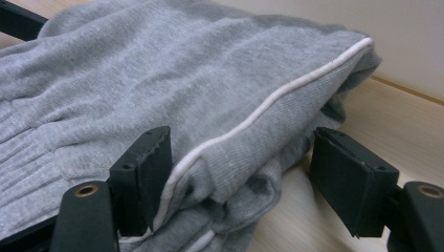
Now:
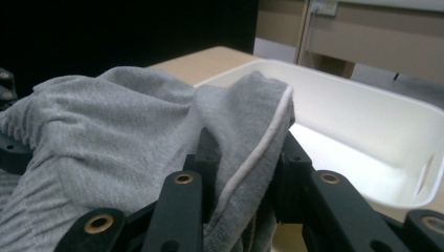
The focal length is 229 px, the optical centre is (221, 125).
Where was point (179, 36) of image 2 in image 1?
out of view
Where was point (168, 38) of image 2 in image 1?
out of view
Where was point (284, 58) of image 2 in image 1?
out of view
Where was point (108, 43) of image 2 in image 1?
out of view
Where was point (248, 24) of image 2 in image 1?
out of view
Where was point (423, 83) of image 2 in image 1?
out of view
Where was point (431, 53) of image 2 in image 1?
out of view
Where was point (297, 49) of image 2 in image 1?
out of view
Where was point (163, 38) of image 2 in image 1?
out of view
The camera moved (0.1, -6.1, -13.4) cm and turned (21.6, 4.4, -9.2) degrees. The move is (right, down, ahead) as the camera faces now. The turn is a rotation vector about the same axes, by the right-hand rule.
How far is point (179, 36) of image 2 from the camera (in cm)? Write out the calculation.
Match in image 1: out of view, so can't triangulate
Depth by eye ≈ 110.4 cm
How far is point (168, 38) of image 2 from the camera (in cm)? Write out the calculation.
Match in image 1: out of view, so can't triangulate
Depth by eye ≈ 105.6 cm
